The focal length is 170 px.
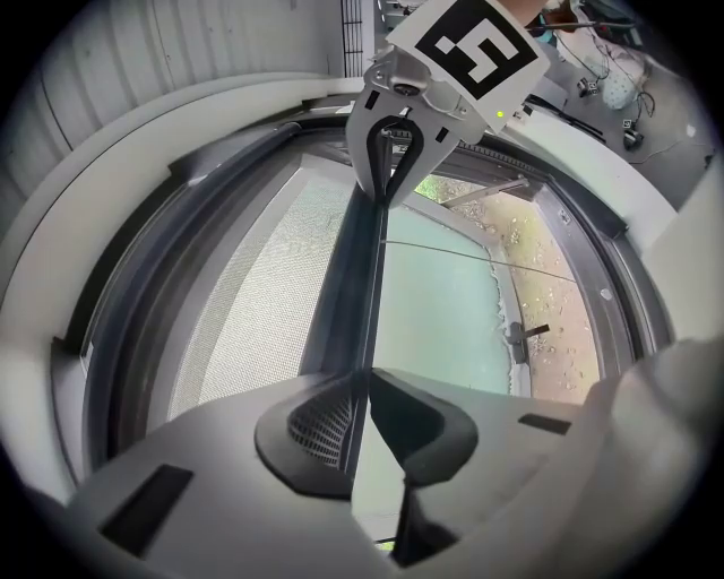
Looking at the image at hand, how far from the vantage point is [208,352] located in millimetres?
201

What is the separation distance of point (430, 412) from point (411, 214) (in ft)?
1.801

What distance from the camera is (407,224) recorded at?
0.477m

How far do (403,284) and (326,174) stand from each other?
0.401 metres

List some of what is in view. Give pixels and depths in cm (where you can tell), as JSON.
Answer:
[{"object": "bar", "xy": [364, 284], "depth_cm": 13.5}, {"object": "pale mesh screen", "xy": [243, 307]}]

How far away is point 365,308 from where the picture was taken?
128 millimetres

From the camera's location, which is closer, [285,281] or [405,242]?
[285,281]

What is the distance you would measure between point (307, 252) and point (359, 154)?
0.227 meters

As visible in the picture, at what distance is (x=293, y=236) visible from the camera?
1.094 ft

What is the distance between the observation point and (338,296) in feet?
0.417

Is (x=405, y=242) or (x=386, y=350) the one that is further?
(x=405, y=242)

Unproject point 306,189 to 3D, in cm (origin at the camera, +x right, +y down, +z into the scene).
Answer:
(-14.4, -26.2, 40.7)

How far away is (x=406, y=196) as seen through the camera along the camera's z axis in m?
0.161

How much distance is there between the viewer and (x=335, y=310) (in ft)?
0.404

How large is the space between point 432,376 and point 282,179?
1.838ft

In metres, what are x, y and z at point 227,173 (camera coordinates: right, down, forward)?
(-0.224, -0.194, 0.214)

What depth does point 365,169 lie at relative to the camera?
0.145 m

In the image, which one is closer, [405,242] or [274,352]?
[274,352]
